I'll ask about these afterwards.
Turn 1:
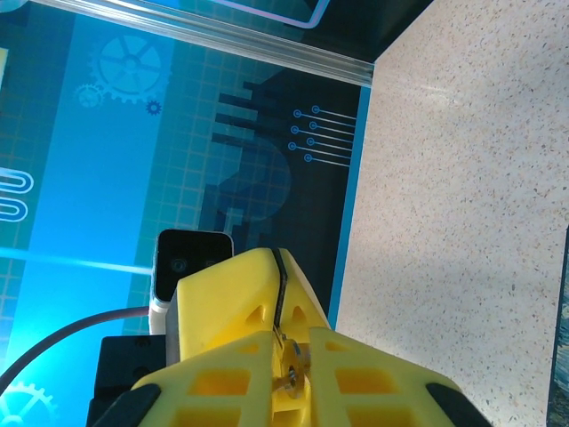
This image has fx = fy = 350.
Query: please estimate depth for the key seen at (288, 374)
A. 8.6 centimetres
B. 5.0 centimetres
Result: A
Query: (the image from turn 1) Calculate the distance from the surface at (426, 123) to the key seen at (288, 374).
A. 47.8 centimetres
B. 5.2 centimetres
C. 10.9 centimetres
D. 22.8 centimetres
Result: A
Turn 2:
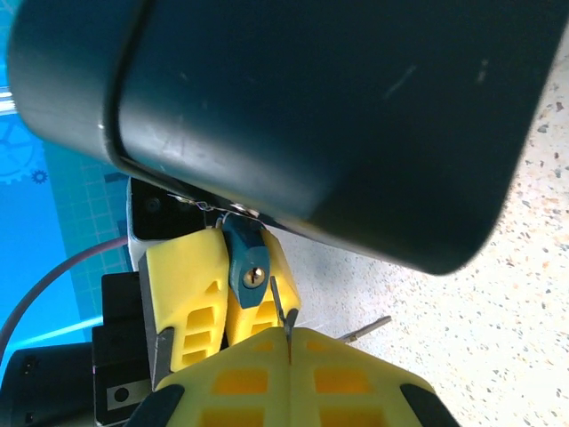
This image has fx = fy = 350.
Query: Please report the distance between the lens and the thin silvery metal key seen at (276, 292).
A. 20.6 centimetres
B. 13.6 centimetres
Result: B
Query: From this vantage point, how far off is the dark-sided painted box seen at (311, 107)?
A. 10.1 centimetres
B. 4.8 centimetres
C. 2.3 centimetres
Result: B
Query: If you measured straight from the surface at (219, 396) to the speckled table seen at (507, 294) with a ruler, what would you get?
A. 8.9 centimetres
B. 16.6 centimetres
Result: B
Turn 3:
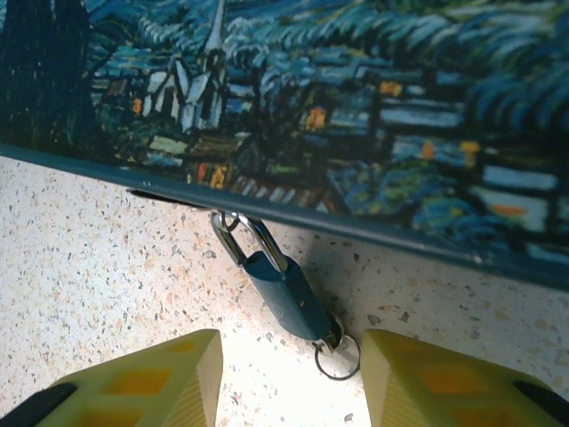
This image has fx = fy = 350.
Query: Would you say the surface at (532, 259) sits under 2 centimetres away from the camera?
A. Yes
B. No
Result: B
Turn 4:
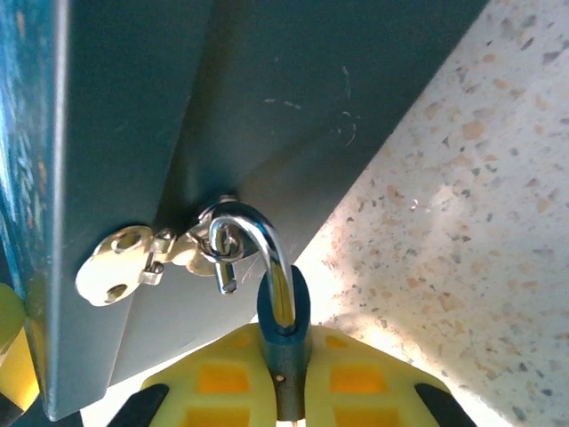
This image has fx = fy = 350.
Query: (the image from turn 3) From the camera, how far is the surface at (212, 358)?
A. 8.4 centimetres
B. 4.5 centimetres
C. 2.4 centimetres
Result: A
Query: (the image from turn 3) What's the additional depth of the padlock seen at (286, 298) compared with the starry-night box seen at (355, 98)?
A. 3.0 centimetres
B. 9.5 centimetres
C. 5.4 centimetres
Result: C
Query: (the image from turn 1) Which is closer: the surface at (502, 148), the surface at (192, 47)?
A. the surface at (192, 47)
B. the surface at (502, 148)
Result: B
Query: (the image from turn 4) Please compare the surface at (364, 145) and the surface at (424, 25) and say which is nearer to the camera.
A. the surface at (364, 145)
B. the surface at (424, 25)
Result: B
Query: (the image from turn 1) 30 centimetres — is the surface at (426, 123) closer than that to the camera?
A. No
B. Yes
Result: A
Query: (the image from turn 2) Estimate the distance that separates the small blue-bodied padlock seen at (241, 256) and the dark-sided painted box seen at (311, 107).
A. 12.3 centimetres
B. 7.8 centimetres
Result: B
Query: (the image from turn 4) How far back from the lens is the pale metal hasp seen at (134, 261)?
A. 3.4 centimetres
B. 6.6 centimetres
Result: B
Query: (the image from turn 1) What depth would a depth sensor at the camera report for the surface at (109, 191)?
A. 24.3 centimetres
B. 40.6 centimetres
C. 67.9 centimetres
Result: C
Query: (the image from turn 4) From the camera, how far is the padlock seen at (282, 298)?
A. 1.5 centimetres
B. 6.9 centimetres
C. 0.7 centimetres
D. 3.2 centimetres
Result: B
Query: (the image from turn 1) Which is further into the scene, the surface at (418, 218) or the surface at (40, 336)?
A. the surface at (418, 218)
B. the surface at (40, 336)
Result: B
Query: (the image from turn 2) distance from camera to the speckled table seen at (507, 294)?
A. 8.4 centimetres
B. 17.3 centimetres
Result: B
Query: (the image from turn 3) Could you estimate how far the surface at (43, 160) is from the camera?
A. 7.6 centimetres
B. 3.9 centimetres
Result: A
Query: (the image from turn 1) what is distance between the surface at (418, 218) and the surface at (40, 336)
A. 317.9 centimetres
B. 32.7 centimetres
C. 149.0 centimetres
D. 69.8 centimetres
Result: D
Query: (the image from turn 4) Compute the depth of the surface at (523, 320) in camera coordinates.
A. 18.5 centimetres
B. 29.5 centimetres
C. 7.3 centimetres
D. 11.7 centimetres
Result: C
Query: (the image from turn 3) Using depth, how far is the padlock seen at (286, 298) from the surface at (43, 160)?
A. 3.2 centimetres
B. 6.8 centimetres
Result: B
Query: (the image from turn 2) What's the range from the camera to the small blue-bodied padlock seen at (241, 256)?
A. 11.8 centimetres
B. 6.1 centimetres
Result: A
